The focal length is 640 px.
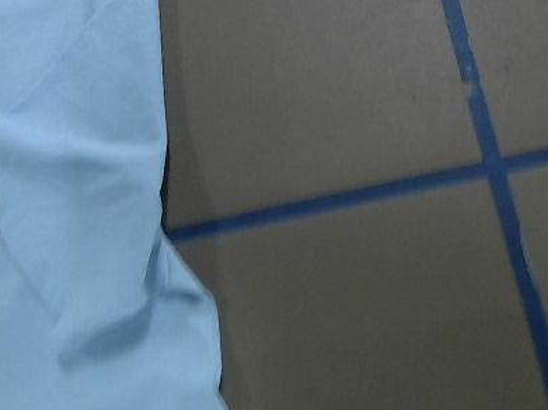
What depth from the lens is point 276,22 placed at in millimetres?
404

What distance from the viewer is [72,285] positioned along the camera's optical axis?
0.385 metres

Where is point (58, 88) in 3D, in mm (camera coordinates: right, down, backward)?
(-143, -77, -426)

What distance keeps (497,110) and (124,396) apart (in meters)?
0.269

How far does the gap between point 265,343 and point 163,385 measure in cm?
6.3

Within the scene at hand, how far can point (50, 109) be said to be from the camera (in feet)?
1.388

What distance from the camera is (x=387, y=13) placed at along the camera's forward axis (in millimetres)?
390

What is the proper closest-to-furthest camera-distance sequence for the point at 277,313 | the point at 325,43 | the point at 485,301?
the point at 485,301
the point at 277,313
the point at 325,43

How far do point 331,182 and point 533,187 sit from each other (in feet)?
0.366

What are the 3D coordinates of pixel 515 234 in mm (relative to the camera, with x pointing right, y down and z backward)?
(131, 16, -343)

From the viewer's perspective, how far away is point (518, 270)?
33.9 cm

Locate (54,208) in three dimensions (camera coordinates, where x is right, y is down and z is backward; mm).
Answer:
(-138, 2, -401)

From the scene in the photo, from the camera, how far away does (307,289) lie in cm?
36.0

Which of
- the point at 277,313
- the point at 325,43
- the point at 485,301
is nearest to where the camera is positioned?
the point at 485,301

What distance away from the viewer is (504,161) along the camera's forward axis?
0.354 metres

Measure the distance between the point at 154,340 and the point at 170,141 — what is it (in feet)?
0.404

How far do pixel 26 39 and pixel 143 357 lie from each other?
0.234 metres

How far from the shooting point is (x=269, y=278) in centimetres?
36.6

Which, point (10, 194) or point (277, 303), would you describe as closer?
point (277, 303)

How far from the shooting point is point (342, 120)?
0.380 meters

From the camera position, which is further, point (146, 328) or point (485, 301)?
point (146, 328)

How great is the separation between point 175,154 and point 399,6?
0.542 ft

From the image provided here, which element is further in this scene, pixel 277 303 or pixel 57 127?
pixel 57 127
